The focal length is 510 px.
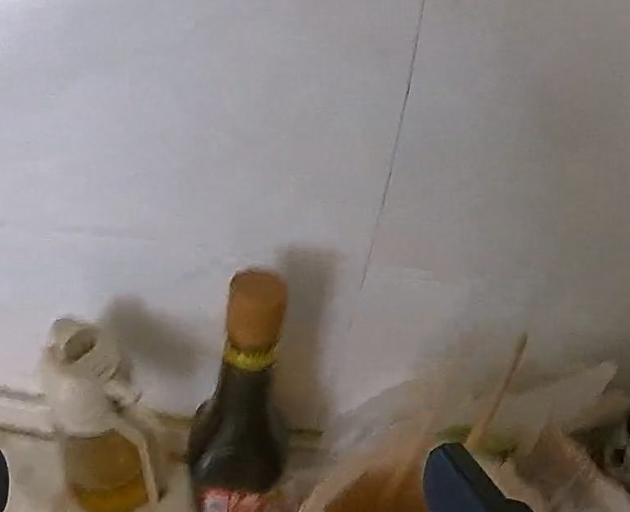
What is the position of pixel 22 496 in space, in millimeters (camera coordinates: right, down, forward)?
(-247, 209, 345)

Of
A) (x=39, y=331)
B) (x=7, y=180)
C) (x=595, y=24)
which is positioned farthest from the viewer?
(x=39, y=331)

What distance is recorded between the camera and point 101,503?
1.113 feet

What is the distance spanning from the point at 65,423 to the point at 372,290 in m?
0.220

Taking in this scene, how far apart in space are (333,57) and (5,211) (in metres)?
0.225

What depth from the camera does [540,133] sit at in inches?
10.51

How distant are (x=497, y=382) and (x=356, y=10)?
296 mm

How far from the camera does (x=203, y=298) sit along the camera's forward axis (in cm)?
33.0

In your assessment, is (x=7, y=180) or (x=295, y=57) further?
(x=7, y=180)

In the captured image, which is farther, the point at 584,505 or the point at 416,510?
the point at 584,505

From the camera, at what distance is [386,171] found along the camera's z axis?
0.921 ft

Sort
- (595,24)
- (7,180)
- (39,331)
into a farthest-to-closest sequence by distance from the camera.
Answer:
(39,331)
(7,180)
(595,24)

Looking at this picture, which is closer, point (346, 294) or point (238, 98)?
point (238, 98)

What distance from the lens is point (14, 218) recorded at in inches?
11.24

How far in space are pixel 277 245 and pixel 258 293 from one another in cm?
5.3

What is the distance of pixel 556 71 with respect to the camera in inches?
9.66

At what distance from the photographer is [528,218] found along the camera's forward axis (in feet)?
0.981

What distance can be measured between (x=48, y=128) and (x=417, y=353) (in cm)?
29.1

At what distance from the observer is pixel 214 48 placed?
0.236 metres

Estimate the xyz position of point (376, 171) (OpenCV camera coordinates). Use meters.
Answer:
(0.036, -0.047, 0.280)

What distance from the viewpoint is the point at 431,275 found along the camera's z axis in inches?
12.74

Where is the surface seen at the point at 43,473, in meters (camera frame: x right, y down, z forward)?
(-0.236, 0.194, 0.369)

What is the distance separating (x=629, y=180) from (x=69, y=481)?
46.2cm
